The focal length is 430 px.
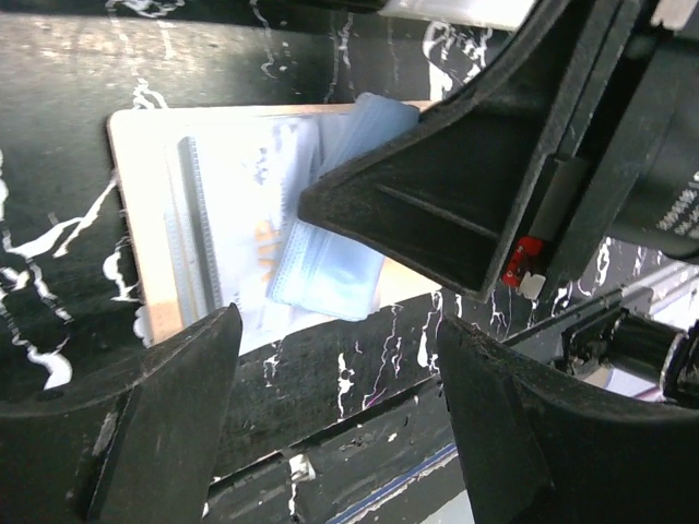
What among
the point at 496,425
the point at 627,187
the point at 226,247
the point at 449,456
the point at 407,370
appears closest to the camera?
the point at 496,425

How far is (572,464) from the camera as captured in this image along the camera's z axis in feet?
0.201

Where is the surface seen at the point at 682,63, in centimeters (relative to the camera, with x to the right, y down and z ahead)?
(7.9, -4.7, 9.9)

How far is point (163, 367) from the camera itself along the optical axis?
0.092 meters

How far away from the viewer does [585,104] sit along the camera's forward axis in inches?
4.26

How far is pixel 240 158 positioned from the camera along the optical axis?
16.1 cm

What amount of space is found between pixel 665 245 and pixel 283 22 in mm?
159

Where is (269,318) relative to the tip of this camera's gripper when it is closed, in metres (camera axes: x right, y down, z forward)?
(-0.030, 0.004, 0.037)

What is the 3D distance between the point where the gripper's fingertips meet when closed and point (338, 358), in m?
0.091

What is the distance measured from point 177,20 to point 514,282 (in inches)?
5.83

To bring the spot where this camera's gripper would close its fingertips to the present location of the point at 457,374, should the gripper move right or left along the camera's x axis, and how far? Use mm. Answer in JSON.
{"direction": "right", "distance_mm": 35}

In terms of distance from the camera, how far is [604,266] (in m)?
0.424

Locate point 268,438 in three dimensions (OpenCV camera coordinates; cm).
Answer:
(-3.8, 8.9, 21.8)

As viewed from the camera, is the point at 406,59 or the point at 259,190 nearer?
the point at 259,190

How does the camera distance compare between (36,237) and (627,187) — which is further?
(36,237)

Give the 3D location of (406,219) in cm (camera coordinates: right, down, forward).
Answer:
(2.3, -1.6, 15.4)

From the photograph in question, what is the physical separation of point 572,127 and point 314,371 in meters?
0.165

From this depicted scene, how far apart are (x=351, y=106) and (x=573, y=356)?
0.358 meters

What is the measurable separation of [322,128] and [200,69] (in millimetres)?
53

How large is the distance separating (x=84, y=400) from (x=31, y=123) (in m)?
0.103

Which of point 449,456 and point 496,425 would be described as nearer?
point 496,425

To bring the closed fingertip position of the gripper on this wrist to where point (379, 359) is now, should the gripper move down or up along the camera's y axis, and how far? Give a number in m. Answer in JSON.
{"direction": "down", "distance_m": 0.037}

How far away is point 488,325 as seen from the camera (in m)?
0.319

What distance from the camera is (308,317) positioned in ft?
0.673

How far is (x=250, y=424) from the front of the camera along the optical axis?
0.687 feet

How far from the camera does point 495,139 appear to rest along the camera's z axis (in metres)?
0.131

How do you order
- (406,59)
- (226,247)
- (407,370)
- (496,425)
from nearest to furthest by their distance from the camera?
(496,425)
(226,247)
(406,59)
(407,370)
